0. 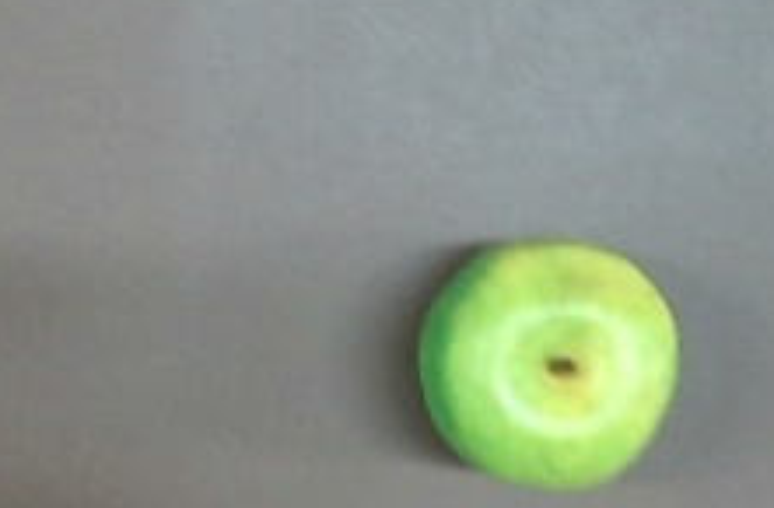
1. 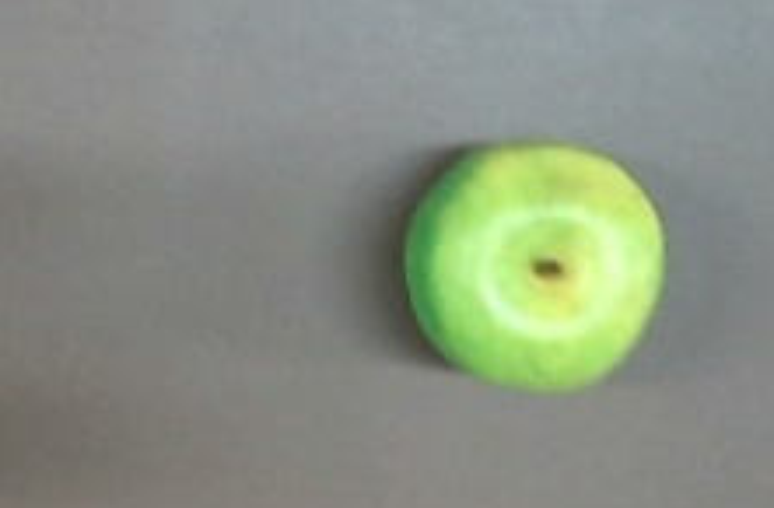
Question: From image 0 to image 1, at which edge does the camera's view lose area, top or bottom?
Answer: top

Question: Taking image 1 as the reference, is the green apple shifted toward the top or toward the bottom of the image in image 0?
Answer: toward the bottom

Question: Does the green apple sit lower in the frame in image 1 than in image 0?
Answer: no

